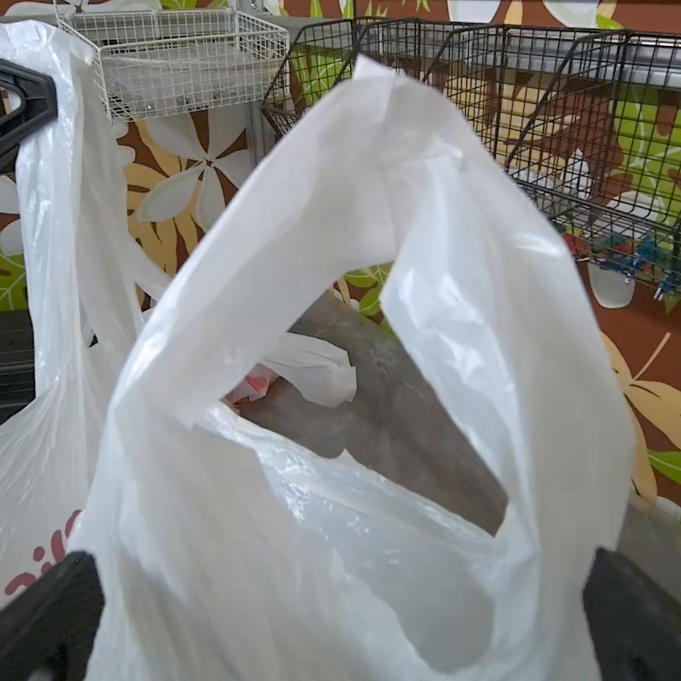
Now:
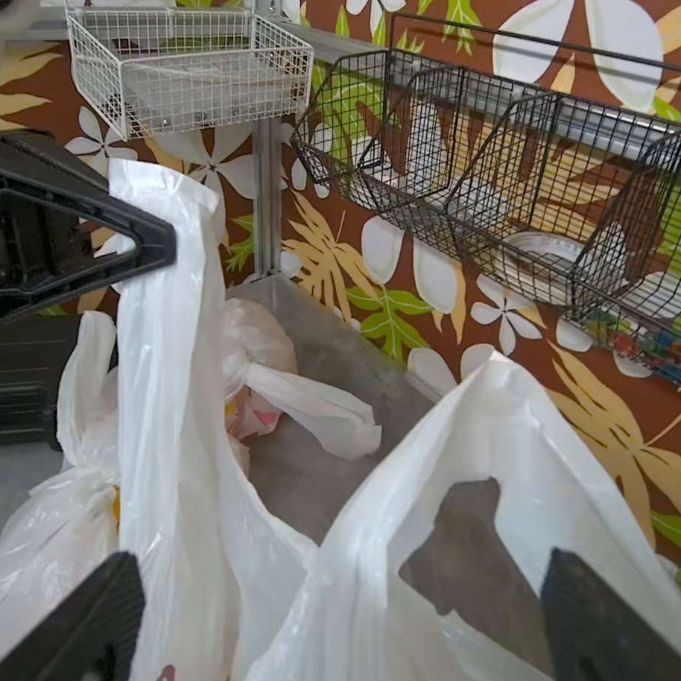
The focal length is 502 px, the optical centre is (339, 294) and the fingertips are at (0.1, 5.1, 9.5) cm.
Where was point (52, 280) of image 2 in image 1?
out of view
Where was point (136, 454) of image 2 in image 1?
[43, 299]
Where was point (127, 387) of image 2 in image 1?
[31, 241]
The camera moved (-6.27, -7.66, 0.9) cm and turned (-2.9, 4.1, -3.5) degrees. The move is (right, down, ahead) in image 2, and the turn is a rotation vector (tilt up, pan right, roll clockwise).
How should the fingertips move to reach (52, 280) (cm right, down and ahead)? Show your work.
In image 1: out of view, so can't triangulate
Depth by eye ~ 20.5 cm
Right of the camera = (x - centre x) * depth / focal length = (52 - 339) * 20.5 / 502 = -11.7 cm
Down from the camera = (y - centre y) * depth / focal length = (280 - 294) * 20.5 / 502 = -0.6 cm
Offset = (right, down, depth) - fingertips = (-11.7, -0.6, 20.5) - (0.1, 5.1, 9.5) = (-11.8, -5.7, 11.0) cm
Would the fingertips close on that exact spot? no
